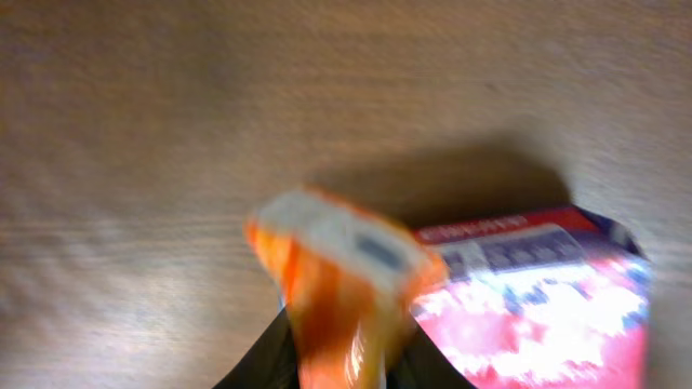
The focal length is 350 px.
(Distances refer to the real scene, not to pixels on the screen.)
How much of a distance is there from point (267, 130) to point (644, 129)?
193 mm

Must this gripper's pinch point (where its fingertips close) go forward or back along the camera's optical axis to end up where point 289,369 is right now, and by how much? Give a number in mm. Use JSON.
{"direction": "back", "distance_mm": 24}

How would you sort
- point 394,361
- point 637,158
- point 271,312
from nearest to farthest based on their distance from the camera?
point 394,361 < point 637,158 < point 271,312

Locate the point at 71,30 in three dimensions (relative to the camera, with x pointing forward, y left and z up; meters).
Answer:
(0.180, 0.143, 0.085)

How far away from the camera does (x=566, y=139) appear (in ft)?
0.589

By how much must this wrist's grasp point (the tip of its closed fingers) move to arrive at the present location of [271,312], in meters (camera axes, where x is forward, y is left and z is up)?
(0.141, 0.050, -0.046)

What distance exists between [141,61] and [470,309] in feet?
0.671

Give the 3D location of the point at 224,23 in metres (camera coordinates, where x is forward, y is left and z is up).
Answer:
(0.173, 0.061, 0.085)

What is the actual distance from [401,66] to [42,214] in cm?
24.0

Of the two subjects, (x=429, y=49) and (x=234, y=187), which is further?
(x=234, y=187)

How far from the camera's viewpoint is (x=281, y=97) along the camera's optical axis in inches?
7.23

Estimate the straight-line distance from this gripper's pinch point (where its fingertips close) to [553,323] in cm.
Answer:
11.0

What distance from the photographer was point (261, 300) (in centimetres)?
23.4

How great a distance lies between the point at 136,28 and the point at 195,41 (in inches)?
1.21

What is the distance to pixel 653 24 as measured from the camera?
0.158 meters

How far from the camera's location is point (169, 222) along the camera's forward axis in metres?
0.217

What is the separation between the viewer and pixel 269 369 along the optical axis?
0.061 meters

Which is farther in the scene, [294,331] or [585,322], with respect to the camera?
[585,322]

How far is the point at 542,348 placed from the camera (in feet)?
0.515

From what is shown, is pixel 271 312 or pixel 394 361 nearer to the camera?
pixel 394 361

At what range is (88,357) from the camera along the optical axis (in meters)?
0.268

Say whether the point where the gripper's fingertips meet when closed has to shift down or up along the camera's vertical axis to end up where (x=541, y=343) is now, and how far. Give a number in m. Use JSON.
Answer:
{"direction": "down", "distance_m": 0.033}

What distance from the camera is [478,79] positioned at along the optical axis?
6.79 inches

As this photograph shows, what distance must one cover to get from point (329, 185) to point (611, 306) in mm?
143

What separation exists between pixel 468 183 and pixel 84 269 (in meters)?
0.256

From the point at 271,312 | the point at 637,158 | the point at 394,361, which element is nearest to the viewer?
the point at 394,361

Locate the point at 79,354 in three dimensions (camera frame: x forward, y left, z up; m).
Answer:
(0.268, 0.207, -0.123)
